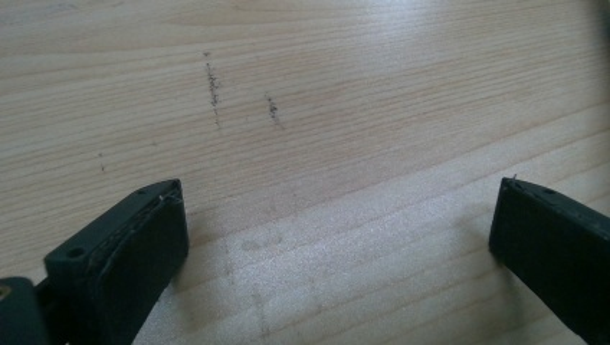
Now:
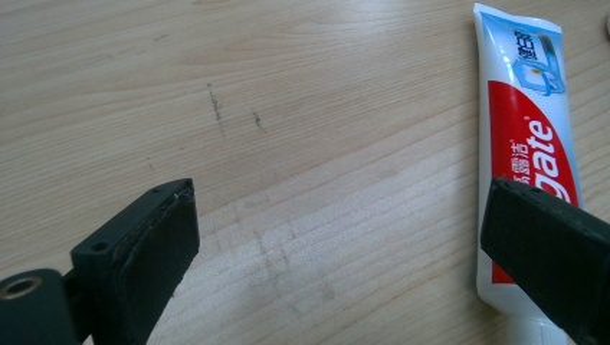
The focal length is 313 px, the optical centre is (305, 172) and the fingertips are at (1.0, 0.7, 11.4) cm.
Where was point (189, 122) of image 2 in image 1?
[170, 106]
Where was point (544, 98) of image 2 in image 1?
out of view
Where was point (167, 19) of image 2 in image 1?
out of view
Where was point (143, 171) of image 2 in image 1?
[90, 175]
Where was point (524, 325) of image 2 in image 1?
out of view
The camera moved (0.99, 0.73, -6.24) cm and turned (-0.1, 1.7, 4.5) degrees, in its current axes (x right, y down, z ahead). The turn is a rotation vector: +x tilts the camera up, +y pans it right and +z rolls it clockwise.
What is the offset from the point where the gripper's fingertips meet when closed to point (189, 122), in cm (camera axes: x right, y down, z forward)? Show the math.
Same point in image 1: (170, 106)
Lens distortion: small
Corrected for the turn = (170, 106) rotated by (0.1, -1.7, -4.5) degrees = (154, 116)
Shift in x = 154 - 189 = -35 px
Pixels from centre = 154 - 305 = -151 px
Depth = (focal length · move right - pixels from centre · move ahead) / shift = (313 · 0.99 - (-151) · (-6.24)) / (-35) = (309.87 - 942.24) / (-35) = -632.37 / (-35) = 18.1 cm
Right of the camera = (x - centre x) · depth / focal length = (189 - 305) · 18.1 / 313 = -6.7 cm
Down from the camera = (y - centre y) · depth / focal length = (122 - 172) · 18.1 / 313 = -2.9 cm
Offset = (right, down, depth) - fingertips = (-6.7, -2.9, 18.1) - (1.0, 0.7, 11.4) = (-7.7, -3.6, 6.7) cm
Between the fingers? no
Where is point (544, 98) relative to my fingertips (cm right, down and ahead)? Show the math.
Same point in image 1: out of view, so can't triangulate
Estimated depth ≈ 15.0 cm
Right of the camera ≈ 11.6 cm
Down from the camera ≈ -3.6 cm
Offset = (right, down, depth) - fingertips = (11.6, -3.6, 15.0) - (1.0, 0.7, 11.4) = (10.6, -4.3, 3.6) cm
Between the fingers? no
